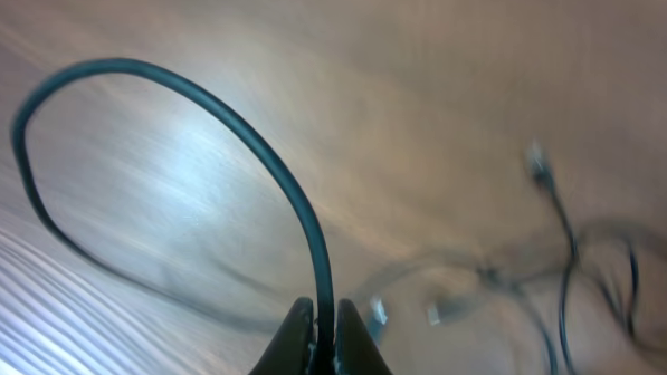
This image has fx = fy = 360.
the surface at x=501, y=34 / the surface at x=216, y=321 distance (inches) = 12.8
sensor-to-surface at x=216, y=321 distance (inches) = 9.9
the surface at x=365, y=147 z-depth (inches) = 11.2
